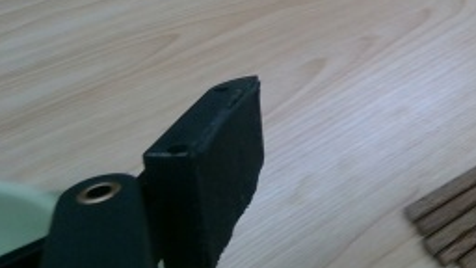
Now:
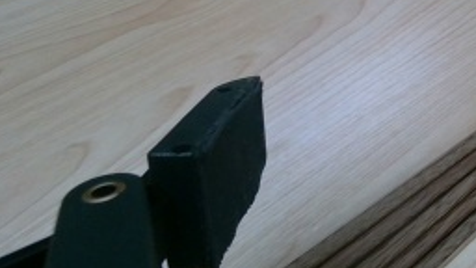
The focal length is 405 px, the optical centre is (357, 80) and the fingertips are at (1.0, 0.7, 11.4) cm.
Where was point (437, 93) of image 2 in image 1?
out of view
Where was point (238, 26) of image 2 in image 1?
[360, 14]
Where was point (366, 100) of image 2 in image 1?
[471, 80]
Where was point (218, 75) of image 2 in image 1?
[347, 51]
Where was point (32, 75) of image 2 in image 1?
[201, 40]
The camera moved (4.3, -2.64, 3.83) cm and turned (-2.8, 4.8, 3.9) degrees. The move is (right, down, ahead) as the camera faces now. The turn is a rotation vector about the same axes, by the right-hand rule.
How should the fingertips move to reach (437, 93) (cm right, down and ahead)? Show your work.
Match in image 1: out of view, so can't triangulate
Depth ≈ 21.8 cm
Right of the camera = (x − centre x) × depth ÷ focal length = (437 − 357) × 21.8 ÷ 405 = 4.3 cm
Down from the camera = (y − centre y) × depth ÷ focal length = (93 − 80) × 21.8 ÷ 405 = 0.7 cm
From the fingertips = (right, down, depth) − fingertips = (4.3, 0.7, 21.8) − (1.0, 0.7, 11.4) = (3.3, 0.0, 10.4) cm
Is that point where the fingertips would close? no
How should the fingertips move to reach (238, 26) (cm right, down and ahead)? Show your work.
Match in image 1: (360, 14)
Lens distortion: small
With the camera's turn undone = (360, 14) rotated by (2.8, -4.8, -3.9) degrees = (321, -6)
Disparity in x = 321 − 238 = 83 px
Pixels from centre = 321 − 357 = -36 px
Depth = (focal length × move right − pixels from centre × move ahead) ÷ disparity = (405 × 4.3 − (-36) × 3.83) ÷ 83 = (1741.5 − (-137.88)) ÷ 83 = 1879.38 ÷ 83 = 22.6 cm
Right of the camera = (x − centre x) × depth ÷ focal length = (238 − 357) × 22.6 ÷ 405 = -6.6 cm
Down from the camera = (y − centre y) × depth ÷ focal length = (26 − 80) × 22.6 ÷ 405 = -3.0 cm
From the fingertips = (right, down, depth) − fingertips = (-6.6, -3.0, 22.6) − (1.0, 0.7, 11.4) = (-7.6, -3.7, 11.2) cm
Is that point where the fingertips would close? no
